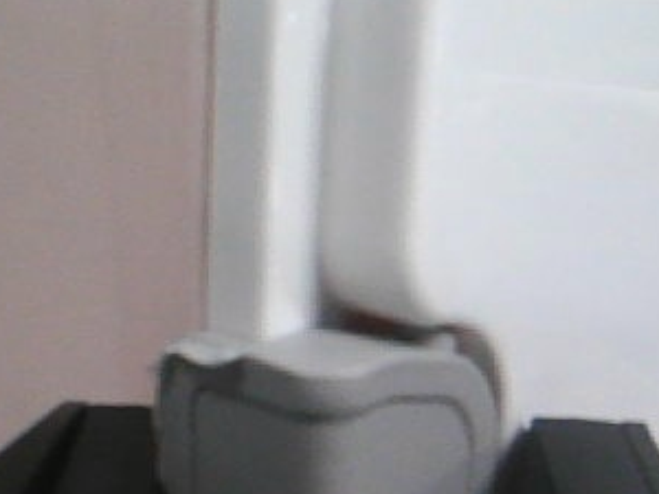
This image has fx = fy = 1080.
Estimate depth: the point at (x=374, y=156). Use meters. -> ~0.097 meters
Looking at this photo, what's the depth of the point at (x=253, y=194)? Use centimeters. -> ~9.8 centimeters
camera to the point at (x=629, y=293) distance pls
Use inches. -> ~5.0 inches
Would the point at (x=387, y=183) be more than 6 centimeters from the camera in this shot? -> Yes
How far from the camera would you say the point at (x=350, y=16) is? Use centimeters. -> ~9.2 centimeters
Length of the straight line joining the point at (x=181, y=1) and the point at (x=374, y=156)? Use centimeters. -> ~2.2 centimeters
